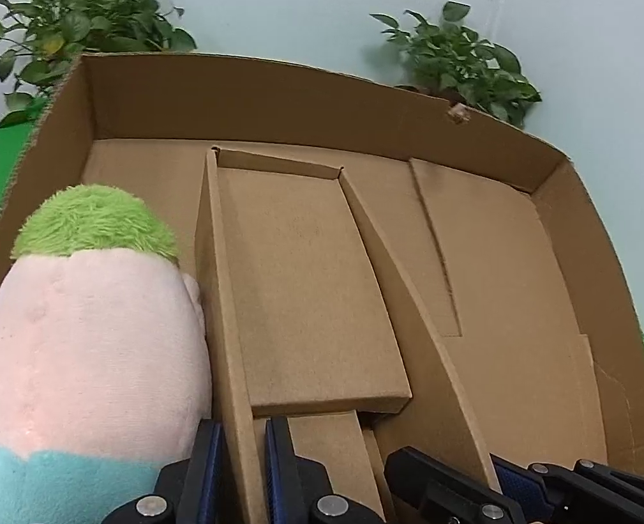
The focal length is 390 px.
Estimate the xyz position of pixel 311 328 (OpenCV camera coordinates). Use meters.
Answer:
(-0.004, 0.024, 0.141)

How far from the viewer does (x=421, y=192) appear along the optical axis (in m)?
0.299

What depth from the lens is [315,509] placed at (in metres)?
0.067

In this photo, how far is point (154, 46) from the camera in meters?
0.737

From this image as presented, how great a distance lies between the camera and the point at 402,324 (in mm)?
149

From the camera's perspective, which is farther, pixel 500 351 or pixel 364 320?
pixel 500 351

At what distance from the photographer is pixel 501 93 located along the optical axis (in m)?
0.853

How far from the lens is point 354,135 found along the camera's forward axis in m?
0.284

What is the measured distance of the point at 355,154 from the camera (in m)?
0.298

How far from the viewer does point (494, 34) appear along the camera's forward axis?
1001 millimetres

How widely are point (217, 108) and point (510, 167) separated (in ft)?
0.878

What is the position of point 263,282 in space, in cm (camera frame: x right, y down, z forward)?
(-2.2, 0.8, 14.6)

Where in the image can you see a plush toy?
(87, 343)

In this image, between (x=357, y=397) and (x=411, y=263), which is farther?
(x=411, y=263)

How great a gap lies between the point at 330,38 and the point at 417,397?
109.2 cm

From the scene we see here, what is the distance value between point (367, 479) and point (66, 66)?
78.0 centimetres

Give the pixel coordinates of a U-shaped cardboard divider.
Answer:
(223, 278)

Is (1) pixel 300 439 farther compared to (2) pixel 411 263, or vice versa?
(2) pixel 411 263

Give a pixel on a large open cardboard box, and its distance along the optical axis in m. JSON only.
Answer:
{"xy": [311, 94], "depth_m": 0.244}

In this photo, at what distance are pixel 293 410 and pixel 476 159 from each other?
29.1 centimetres
